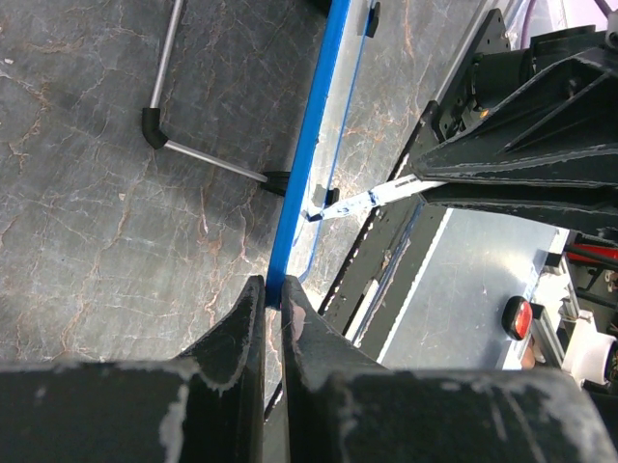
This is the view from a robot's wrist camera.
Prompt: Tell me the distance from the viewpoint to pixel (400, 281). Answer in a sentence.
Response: The estimated depth of pixel (400, 281) from the camera is 0.482 metres.

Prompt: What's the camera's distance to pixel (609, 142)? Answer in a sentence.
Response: The camera sees pixel (609, 142) at a depth of 0.166 metres.

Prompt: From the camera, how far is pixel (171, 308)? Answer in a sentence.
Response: Seen from the camera, pixel (171, 308) lies at a depth of 0.284 metres.

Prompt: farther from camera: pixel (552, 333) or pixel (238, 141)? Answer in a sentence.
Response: Of pixel (552, 333) and pixel (238, 141), the one sitting further away is pixel (552, 333).

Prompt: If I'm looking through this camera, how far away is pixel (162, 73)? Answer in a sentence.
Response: Pixel (162, 73) lies at roughly 0.254 metres from the camera.

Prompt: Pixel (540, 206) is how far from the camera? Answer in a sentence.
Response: The distance between the lens and pixel (540, 206) is 0.177 metres.

